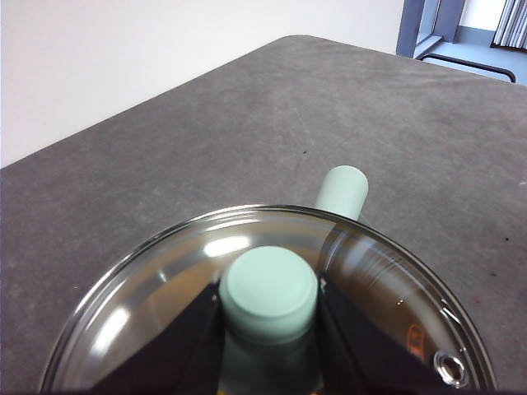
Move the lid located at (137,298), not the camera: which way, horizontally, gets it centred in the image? right
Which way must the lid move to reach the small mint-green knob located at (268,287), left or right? right
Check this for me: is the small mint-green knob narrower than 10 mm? No.
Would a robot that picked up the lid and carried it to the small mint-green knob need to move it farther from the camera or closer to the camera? closer
